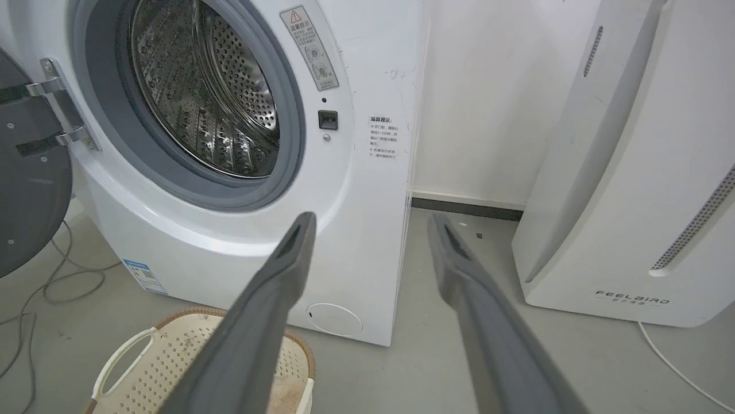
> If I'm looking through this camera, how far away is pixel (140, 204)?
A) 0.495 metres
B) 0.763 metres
A
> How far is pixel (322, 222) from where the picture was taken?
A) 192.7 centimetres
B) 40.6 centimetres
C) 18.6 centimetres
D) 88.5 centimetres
B
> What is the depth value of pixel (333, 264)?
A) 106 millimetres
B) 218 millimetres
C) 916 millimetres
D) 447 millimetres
D
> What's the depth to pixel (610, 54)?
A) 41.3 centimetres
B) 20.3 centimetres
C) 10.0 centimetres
A
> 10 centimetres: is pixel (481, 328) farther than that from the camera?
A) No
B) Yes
A
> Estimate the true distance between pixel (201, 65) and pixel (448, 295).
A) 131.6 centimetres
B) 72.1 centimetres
B
